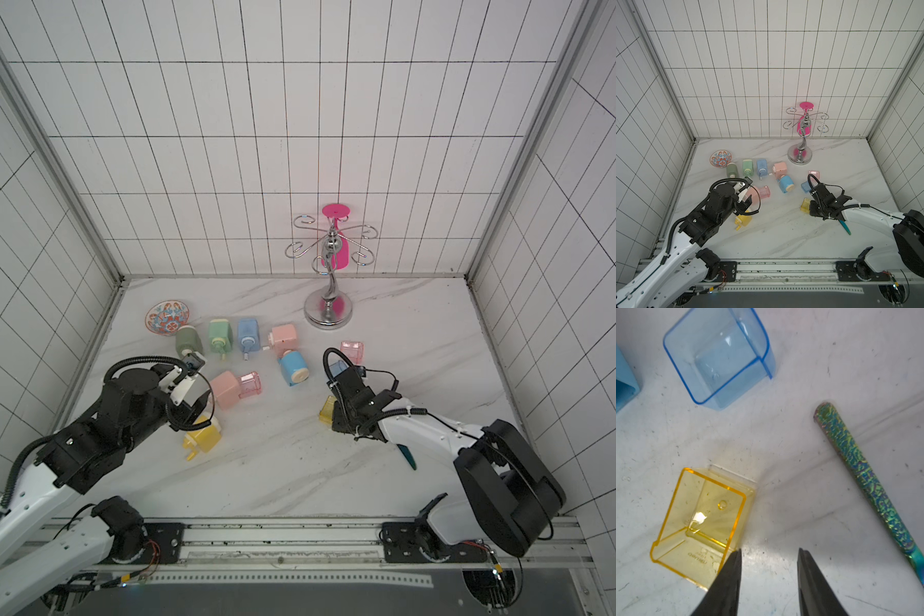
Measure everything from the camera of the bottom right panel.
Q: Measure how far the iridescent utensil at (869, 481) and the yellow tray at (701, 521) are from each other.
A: Around 12.6 cm
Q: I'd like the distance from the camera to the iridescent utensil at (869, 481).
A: Around 11.4 cm
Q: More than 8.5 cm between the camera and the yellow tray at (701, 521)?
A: Yes
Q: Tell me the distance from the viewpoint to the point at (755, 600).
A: Around 13.2 cm
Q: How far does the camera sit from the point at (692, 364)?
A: Around 13.6 cm
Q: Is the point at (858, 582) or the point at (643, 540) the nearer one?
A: The point at (858, 582)
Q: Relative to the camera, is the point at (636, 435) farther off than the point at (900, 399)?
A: Yes
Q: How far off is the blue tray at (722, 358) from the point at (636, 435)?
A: Around 9.5 cm
